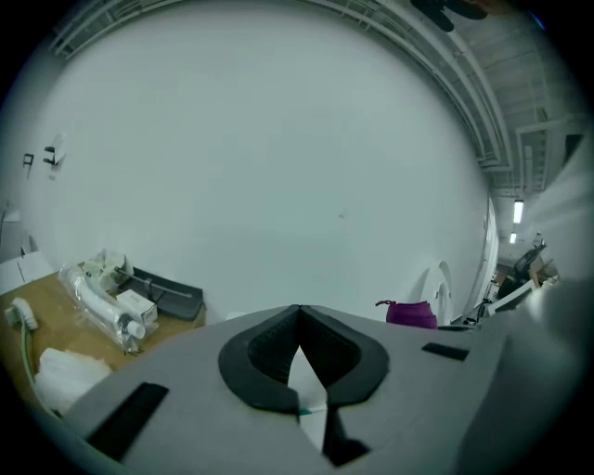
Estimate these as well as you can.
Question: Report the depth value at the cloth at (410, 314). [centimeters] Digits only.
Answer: 16.8

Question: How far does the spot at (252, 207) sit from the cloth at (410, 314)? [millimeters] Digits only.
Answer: 452

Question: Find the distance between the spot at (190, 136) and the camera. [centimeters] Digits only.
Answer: 32.9

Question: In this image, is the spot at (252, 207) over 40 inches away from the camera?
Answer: No.

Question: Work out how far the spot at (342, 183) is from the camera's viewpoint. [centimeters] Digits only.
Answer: 47.2

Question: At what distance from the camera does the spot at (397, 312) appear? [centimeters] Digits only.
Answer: 17.8

